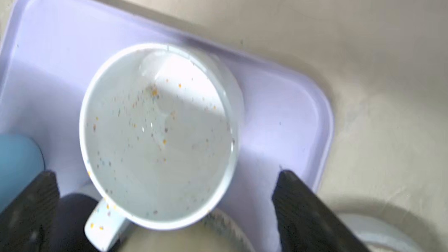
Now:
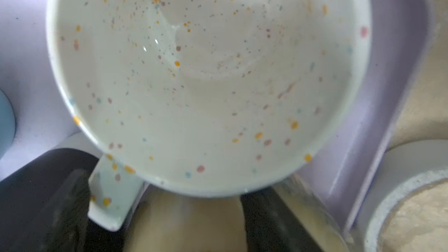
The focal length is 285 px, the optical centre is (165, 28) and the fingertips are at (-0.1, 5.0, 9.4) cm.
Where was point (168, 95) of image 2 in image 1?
[151, 163]
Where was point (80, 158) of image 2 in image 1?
[88, 200]
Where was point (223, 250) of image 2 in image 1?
out of view
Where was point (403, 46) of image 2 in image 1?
[319, 136]
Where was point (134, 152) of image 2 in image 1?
[119, 197]
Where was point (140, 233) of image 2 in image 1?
out of view
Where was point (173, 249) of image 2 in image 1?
out of view
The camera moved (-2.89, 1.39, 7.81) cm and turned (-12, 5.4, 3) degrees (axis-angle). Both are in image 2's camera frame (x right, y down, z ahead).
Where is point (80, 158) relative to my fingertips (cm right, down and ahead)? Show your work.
Same point in image 1: (88, 200)
Lens distortion: small, but non-square pixels can throw off triangulation
Depth by eye ~ 15.5 cm
Right of the camera ~ -4.6 cm
Down from the camera ~ 6.7 cm
From the fingertips = (right, down, depth) - fingertips = (-4.6, 6.7, 15.5) - (-0.1, 5.0, 9.4) = (-4.5, 1.7, 6.1) cm
Is that point where the fingertips would close? no
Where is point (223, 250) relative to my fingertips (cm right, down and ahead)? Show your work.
Same point in image 1: out of view, so can't triangulate
Depth by eye ~ 9.1 cm
Right of the camera ~ 1.8 cm
Down from the camera ~ 6.6 cm
From the fingertips = (right, down, depth) - fingertips = (1.8, 6.6, 9.1) - (-0.1, 5.0, 9.4) = (1.9, 1.6, -0.3) cm
Is that point where the fingertips would close? maybe
